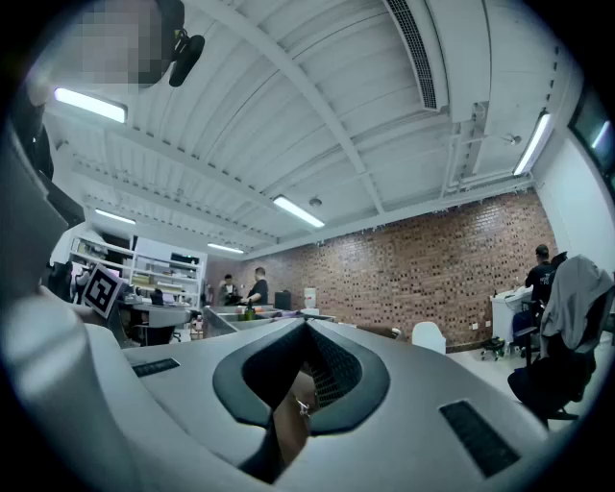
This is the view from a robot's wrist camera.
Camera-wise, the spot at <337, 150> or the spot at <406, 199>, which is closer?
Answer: the spot at <337, 150>
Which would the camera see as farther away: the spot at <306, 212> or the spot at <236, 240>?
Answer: the spot at <236, 240>
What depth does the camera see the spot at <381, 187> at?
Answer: 266 cm
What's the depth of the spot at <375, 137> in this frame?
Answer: 162 cm
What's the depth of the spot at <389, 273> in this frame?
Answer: 294 cm
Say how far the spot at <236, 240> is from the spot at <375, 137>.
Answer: 655 cm
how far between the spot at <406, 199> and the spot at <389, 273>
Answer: 179 cm
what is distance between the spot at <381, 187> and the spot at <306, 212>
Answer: 170 cm
